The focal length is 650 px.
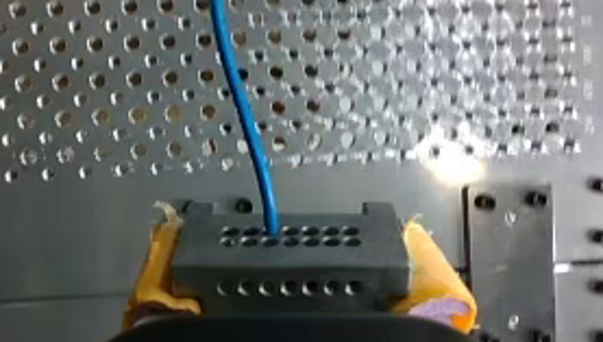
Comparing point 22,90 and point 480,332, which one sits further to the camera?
point 480,332

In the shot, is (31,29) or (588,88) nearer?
(31,29)

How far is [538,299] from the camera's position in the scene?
1.285 ft

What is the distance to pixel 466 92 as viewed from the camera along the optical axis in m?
0.384

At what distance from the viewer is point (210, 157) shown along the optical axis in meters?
0.371

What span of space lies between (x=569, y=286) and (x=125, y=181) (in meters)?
0.267

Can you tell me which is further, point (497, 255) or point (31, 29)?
point (497, 255)

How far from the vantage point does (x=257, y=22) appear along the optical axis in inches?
14.60

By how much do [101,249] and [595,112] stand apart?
0.298 metres

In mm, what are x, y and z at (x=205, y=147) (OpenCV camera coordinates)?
(-55, -14, 373)

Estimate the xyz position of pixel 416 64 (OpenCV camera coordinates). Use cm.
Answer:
(6.7, -6.2, 38.0)

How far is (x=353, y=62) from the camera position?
1.233 ft

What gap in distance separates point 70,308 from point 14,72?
0.135 meters

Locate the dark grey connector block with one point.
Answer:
[288,253]

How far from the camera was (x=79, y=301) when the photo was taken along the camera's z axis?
36.9 centimetres

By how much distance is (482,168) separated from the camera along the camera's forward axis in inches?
15.29

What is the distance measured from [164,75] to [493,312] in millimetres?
234

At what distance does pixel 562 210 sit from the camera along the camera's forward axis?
0.395 metres
